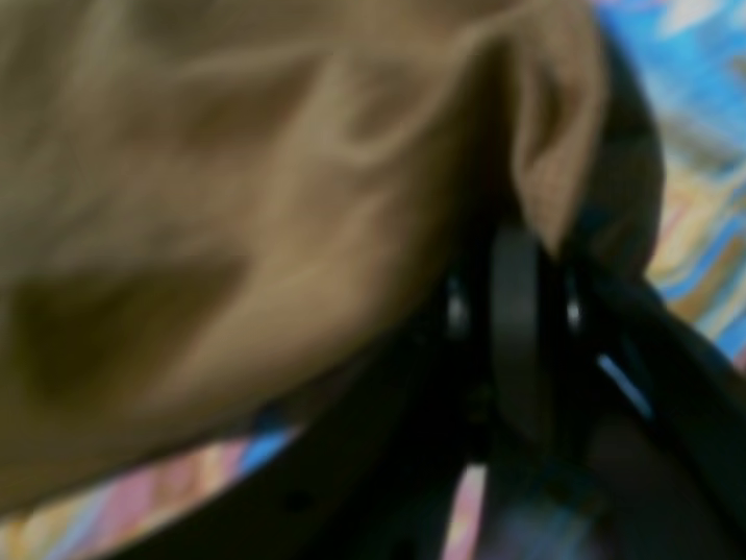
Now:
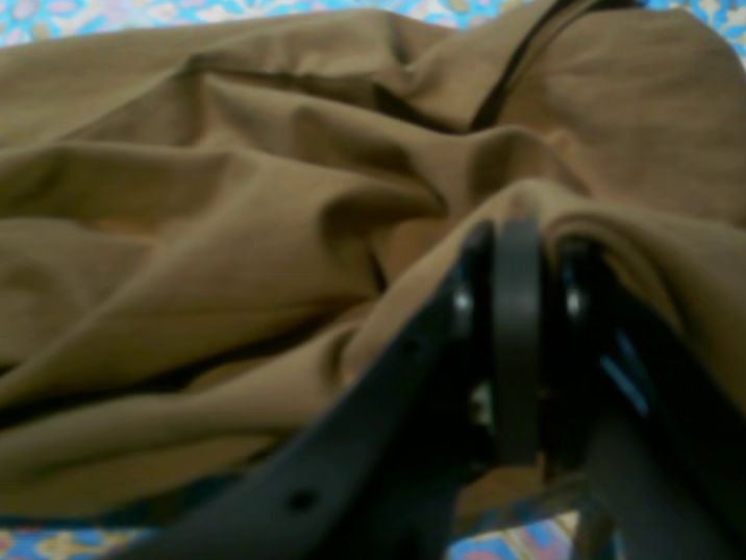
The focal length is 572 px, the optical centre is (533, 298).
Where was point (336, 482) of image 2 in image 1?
on the gripper
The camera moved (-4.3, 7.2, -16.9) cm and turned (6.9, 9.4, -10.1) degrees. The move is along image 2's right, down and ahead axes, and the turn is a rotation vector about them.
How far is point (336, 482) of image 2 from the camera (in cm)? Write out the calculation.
Same point in image 1: it moves with the camera, so can't triangulate
Depth ≈ 6.0 cm
